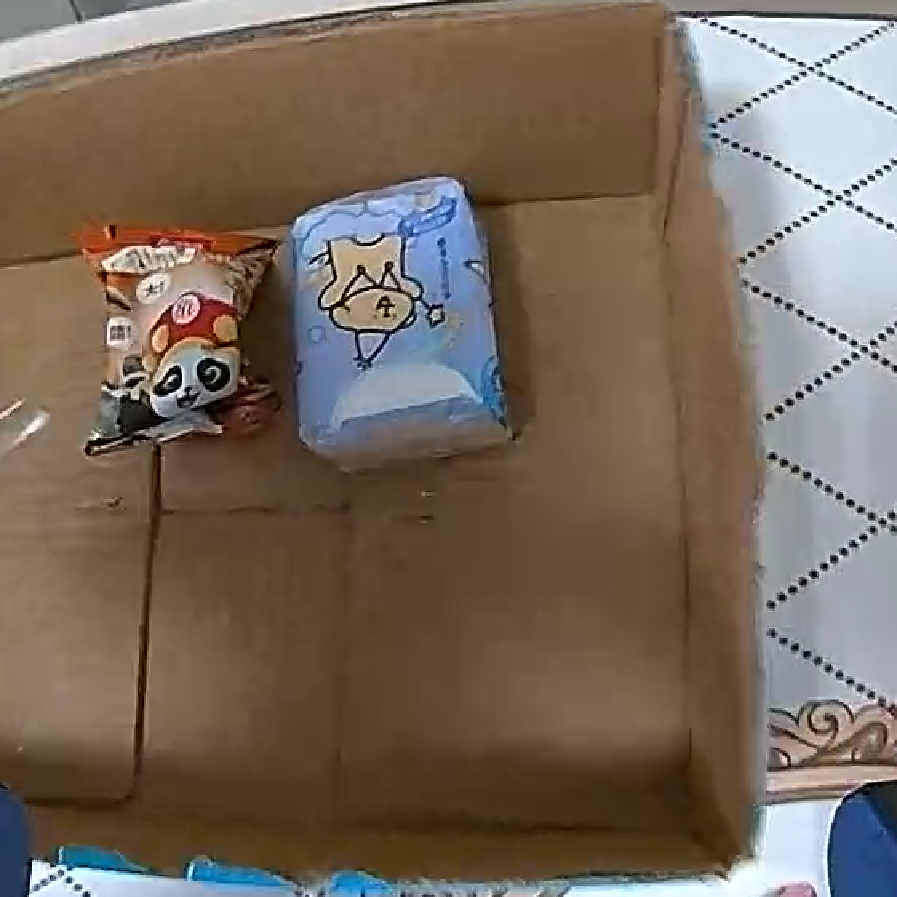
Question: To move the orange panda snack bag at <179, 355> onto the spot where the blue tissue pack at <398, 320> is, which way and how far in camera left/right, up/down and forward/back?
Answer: Right: 0.078 meters, then up: 0.010 meters, then back: 0.007 meters.

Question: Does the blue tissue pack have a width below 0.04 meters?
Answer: Nope.

